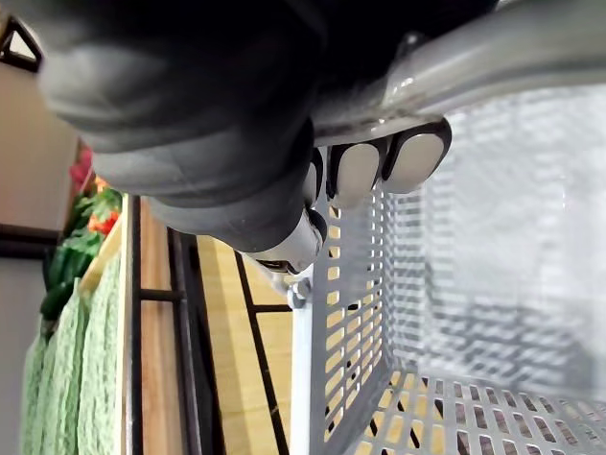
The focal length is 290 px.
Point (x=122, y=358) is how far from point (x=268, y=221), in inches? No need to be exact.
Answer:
17 in
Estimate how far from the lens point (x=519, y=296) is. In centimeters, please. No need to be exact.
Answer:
26 cm
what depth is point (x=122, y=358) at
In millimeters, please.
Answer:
384 mm
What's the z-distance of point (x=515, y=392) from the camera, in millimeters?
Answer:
244 mm
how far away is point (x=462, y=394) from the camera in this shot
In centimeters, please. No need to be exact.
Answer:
25 cm
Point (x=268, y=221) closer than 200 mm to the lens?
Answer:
yes
